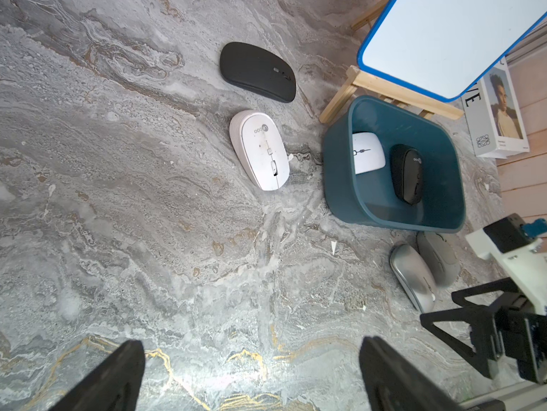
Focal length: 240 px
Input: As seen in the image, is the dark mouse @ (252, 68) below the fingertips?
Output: No.
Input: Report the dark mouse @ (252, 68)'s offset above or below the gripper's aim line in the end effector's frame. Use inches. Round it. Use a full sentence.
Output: Seen from the wrist camera, the dark mouse @ (252, 68) sits off the gripper axis vertically, at 4 inches up.
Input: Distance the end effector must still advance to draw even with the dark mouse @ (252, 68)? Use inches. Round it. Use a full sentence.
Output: The gripper's remaining advance to be level with the dark mouse @ (252, 68) is 11 inches.
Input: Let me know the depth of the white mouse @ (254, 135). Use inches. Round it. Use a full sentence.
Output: The camera is separated from the white mouse @ (254, 135) by 11 inches.
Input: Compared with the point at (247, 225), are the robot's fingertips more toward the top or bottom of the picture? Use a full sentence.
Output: The robot's fingertips are nearer the bottom of the picture than the point at (247, 225).
